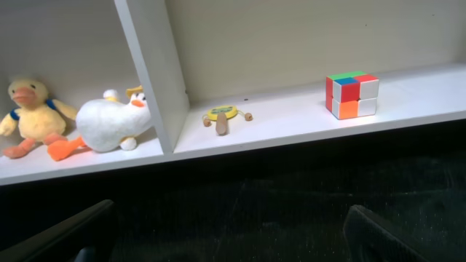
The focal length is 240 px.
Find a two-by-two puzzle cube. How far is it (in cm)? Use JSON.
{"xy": [352, 87], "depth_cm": 30.6}
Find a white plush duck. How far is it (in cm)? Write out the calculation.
Location: (112, 122)
Edge pixels: (94, 99), (102, 151)
Span in the image = √((102 − 94)² + (151 − 99)²) = 53 px
Actual span ≈ 7.5 cm
Depth = focal length × actual span / span in the image = 240 × 7.5 / 53 = 34.0 cm
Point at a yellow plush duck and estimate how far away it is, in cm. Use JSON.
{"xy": [38, 118], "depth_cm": 39.1}
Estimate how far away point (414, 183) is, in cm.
31.9
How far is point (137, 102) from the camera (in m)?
0.329
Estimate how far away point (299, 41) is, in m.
0.441
